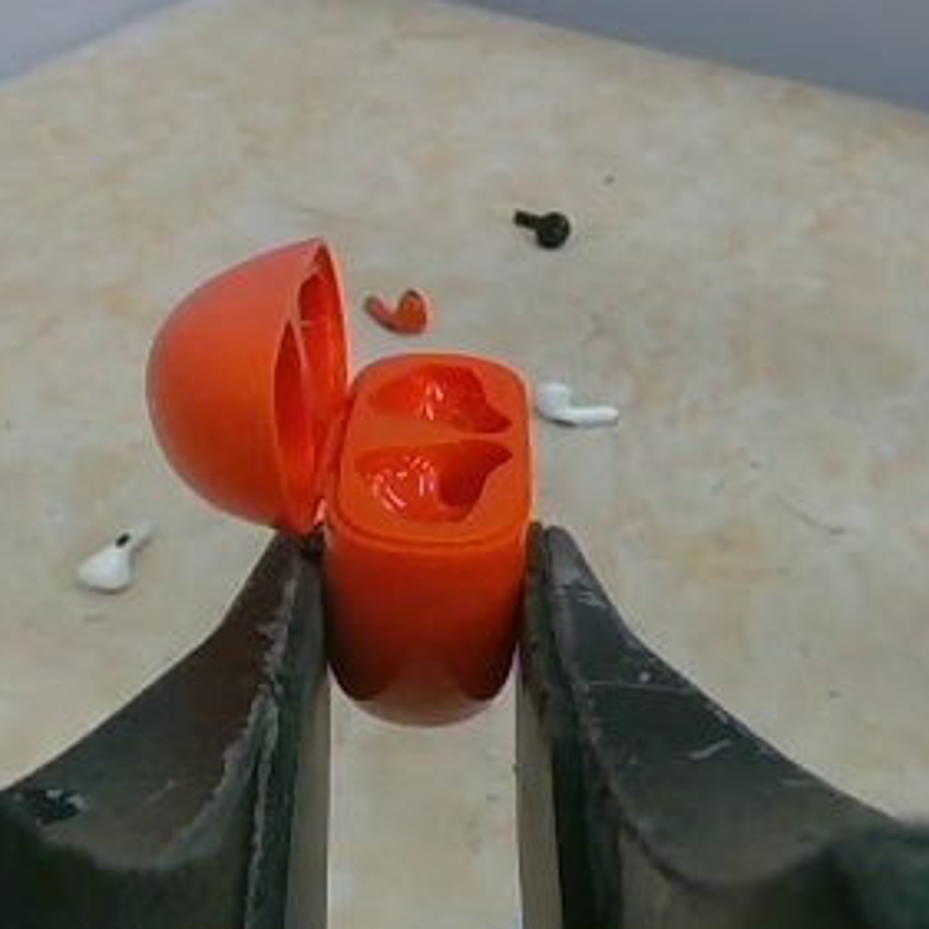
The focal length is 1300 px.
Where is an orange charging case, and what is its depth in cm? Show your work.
Pixel: (401, 457)
Edges: (229, 272), (513, 641)
Size in the image = √((513 − 229)² + (641 − 272)²) = 466 px
True size ≈ 4.7 cm
Distance from the camera = focal length × true size / size in the image = 1300 × 4.7 / 466 = 13.1 cm
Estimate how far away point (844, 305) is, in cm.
54.9
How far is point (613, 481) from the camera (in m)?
0.46
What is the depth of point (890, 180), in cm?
64.0
